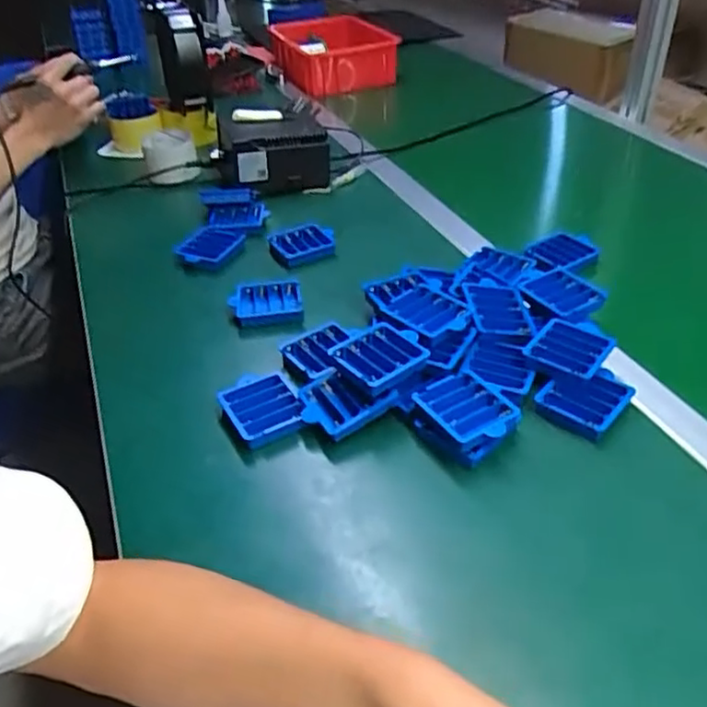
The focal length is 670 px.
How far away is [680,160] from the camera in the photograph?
1073 millimetres

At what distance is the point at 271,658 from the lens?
31.1 cm

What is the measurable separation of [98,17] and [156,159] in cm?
51.5

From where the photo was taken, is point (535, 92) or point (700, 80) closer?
point (535, 92)

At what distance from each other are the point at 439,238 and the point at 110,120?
1.828 ft

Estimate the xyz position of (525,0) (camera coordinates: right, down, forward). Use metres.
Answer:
(0.615, -1.265, 2.384)

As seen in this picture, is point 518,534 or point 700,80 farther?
point 700,80

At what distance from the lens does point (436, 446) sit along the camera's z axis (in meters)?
0.561

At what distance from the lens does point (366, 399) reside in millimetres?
565

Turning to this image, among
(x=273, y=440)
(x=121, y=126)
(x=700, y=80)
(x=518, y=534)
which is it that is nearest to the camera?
(x=518, y=534)

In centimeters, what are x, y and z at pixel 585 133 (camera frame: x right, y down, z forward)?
(41.2, -39.1, 118.1)

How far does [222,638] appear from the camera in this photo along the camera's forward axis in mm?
327

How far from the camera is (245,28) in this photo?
168.3 cm

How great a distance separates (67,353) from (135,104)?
0.404 metres

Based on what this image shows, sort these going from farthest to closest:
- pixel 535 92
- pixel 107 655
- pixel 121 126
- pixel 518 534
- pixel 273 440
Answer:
pixel 535 92
pixel 121 126
pixel 273 440
pixel 518 534
pixel 107 655

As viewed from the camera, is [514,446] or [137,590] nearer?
[137,590]

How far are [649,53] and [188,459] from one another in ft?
3.181

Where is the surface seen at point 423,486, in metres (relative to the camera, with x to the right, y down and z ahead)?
(0.055, 0.106, 0.534)

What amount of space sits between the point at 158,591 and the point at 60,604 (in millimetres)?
49

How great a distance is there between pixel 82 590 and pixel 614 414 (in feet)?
1.413

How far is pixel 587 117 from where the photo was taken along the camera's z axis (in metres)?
1.179

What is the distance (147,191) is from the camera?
3.252 feet

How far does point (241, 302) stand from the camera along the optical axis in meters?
0.714
